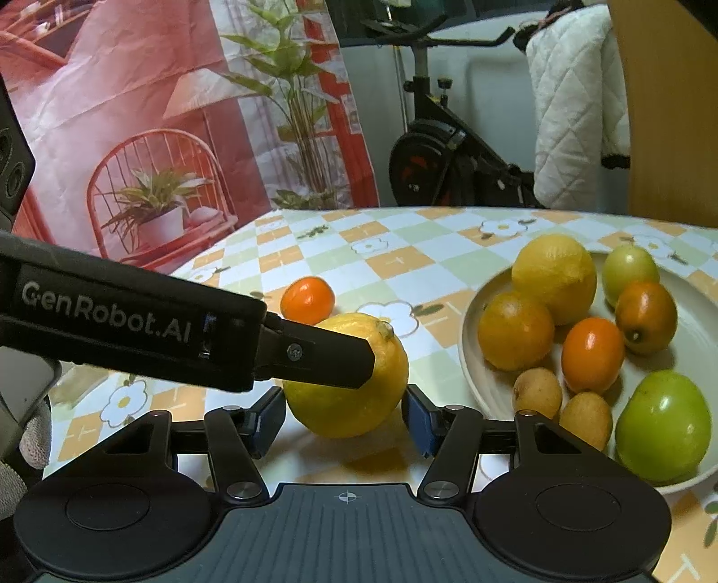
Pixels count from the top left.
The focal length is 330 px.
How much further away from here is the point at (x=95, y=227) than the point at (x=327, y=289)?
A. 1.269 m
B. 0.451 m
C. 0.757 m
B. 0.451 m

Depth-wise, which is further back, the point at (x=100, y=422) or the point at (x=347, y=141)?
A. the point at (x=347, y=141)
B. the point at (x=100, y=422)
A. the point at (x=347, y=141)

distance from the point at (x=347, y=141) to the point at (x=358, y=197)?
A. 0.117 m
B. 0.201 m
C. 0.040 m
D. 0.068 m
B. 0.201 m

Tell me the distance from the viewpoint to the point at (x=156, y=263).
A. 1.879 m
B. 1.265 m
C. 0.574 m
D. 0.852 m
D. 0.852 m

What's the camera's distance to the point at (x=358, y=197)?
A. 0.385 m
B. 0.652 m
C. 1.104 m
C. 1.104 m

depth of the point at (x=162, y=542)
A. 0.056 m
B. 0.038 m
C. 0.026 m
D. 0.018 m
B. 0.038 m

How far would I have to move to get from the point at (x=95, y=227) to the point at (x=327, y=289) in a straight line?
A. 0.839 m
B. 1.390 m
A. 0.839 m

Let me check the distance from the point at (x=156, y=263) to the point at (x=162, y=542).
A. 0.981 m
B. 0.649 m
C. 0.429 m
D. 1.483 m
A. 0.981 m

